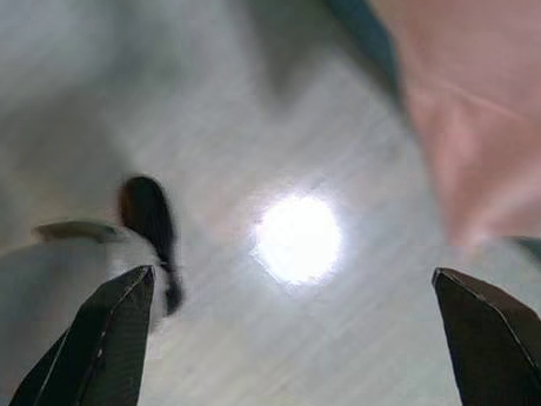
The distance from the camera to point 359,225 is 658 millimeters.
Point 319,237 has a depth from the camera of 656 millimeters.
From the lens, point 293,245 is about 652 millimeters away.
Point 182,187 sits 630 millimeters from the camera.
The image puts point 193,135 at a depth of 625 millimeters.
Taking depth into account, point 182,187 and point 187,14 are 220 millimeters apart.
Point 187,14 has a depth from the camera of 609 millimeters.
